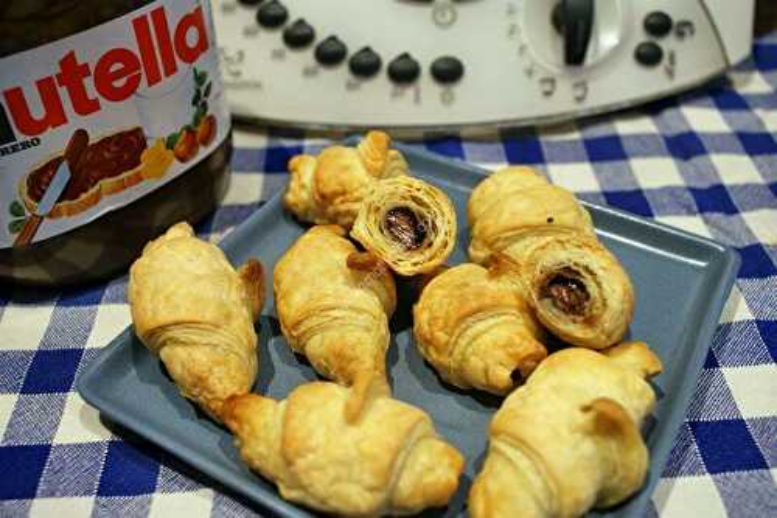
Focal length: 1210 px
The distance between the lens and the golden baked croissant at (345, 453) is 0.41 meters.
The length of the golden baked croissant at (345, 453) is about 0.08 meters.
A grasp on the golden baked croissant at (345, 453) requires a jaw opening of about 0.04 meters.
